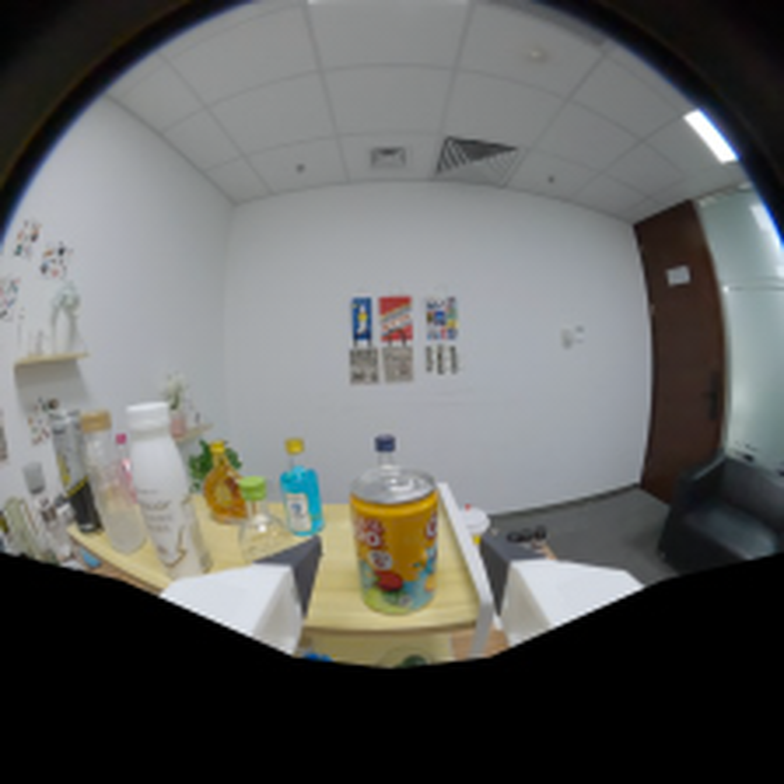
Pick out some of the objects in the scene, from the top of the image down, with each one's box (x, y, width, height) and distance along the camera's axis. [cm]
- white bottle: [126, 402, 84, 179]; 16.9 cm
- blue liquid bottle: [280, 438, 42, 98]; 27.0 cm
- yellow beverage can: [350, 438, 88, 178]; 15.8 cm
- amber glass bottle: [203, 441, 42, 81]; 28.2 cm
- green potted plant: [189, 441, 53, 53]; 127.7 cm
- clear bottle green cap: [238, 476, 28, 24]; 17.2 cm

